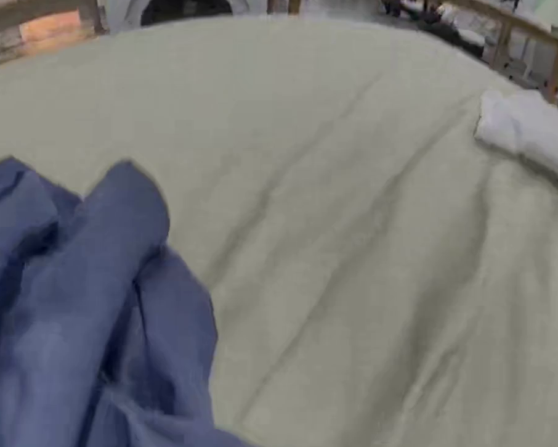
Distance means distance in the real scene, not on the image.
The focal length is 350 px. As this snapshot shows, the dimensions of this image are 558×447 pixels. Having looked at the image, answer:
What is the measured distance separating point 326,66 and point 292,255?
34.5 centimetres

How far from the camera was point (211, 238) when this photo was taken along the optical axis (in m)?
0.20

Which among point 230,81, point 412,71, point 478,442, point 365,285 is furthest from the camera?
point 412,71

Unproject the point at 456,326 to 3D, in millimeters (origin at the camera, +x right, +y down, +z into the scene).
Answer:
(93, 48, 163)

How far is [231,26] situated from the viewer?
0.64 m

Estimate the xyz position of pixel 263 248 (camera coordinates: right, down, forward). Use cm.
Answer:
(-0.9, 1.4, 19.4)

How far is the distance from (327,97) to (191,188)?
20.0 cm

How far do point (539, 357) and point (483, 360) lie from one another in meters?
0.04

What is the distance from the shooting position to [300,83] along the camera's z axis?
0.39 metres

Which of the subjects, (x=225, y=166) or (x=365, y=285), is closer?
(x=365, y=285)

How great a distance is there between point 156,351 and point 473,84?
611 mm

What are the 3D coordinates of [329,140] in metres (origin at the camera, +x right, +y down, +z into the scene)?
(0.042, -0.069, 0.288)

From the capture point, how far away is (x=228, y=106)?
12.90 inches

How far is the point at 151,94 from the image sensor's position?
35.4 cm

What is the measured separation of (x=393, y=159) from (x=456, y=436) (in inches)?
8.21

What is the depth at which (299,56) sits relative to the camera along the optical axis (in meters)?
0.47

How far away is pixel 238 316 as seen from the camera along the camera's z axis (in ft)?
0.53

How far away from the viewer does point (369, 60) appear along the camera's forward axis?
19.60 inches

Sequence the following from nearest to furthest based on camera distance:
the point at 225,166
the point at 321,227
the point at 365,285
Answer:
1. the point at 365,285
2. the point at 321,227
3. the point at 225,166

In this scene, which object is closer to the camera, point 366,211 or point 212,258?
point 212,258

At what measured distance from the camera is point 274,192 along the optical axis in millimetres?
231

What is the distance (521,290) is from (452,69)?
518 mm

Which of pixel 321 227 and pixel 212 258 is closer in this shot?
pixel 212 258
